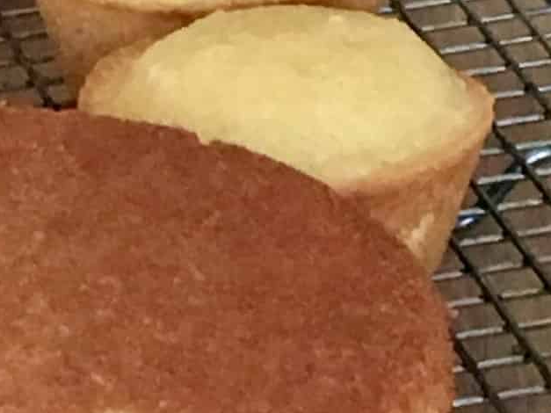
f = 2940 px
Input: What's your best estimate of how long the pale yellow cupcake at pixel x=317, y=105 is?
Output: 66 mm
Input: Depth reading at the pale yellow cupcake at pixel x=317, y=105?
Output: 505 mm
